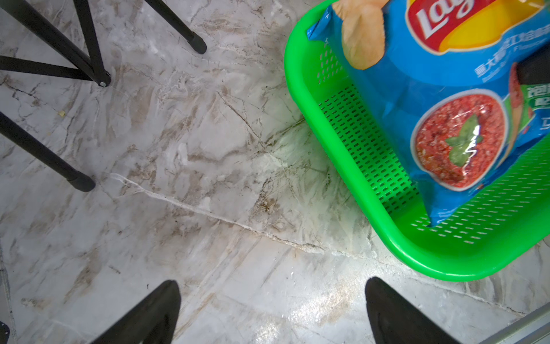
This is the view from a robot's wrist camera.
Input: Does the hand have to go higher or lower in its camera image to point at the blue chip bag at 449,74? Tell me briefly.
Output: It has to go up to point at the blue chip bag at 449,74.
Input: Right or left: which way to slide the gripper toward the blue chip bag at 449,74? Tell me briefly.
Output: Confirmed: right.
Input: From this vantage point, how far off is the basket at 459,251 (meters)? A rough figure will do. Tell me briefly.
Output: The basket at 459,251 sits about 0.15 m away.
Input: How far forward of the tool tip is the blue chip bag at 449,74, along the tool axis (meters)? A rough figure will do. Tell me briefly.
Output: Roughly 0.09 m.
Input: In order to align with the basket at 459,251, should the arm translate left or right? Tell me briefly.
Output: Easy: right.
